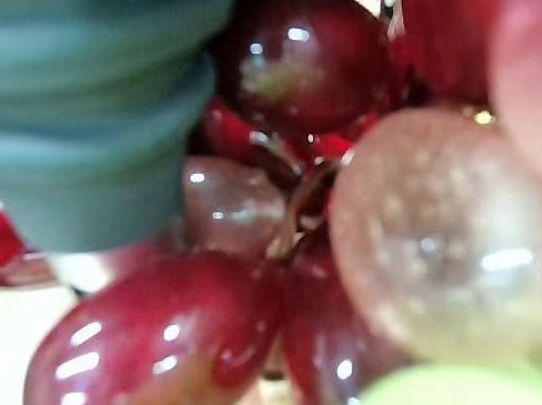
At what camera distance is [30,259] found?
90mm

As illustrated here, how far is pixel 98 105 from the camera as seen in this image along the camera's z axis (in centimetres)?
3.6

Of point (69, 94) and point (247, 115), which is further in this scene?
point (247, 115)

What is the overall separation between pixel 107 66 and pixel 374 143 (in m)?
0.03

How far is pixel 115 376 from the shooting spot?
4.4 centimetres

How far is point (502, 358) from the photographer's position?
0.04 m

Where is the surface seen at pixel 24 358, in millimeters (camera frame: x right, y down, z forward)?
(-51, 32, 83)

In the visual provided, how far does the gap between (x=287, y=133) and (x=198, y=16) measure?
2.8 centimetres

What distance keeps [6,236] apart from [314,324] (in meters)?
0.07

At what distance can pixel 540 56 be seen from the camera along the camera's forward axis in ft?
0.11

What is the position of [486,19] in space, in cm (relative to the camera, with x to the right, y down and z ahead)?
(1.9, -1.7, 3.5)

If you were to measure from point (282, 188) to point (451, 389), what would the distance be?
0.06 metres

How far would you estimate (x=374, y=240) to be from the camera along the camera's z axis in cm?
4.6

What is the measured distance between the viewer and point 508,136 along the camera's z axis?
0.133 ft

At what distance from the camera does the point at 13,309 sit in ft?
0.29

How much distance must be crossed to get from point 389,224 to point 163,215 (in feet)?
0.09

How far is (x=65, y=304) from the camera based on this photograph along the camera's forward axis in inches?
3.56

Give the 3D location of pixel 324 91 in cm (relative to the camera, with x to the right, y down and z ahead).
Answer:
(0.7, -1.5, 5.4)
